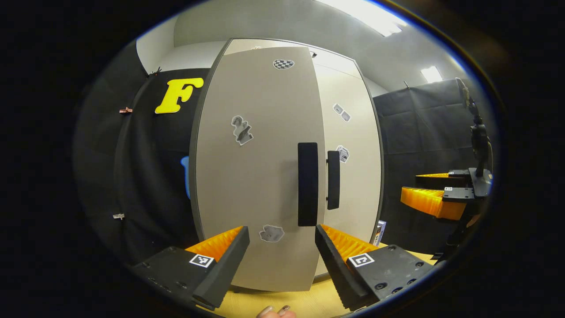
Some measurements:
Which is closer to the camera if you compare pixel column 182, row 136 and pixel column 229, row 252?
pixel column 229, row 252
Which is closer to the camera if you compare pixel column 171, row 112 and pixel column 397, row 202?
pixel column 171, row 112
Which is closer to the camera if you compare pixel column 188, row 197 and pixel column 343, row 238?
pixel column 343, row 238
Give me the range from the camera to pixel column 231, row 239. Give it in metres.
around 0.112 m
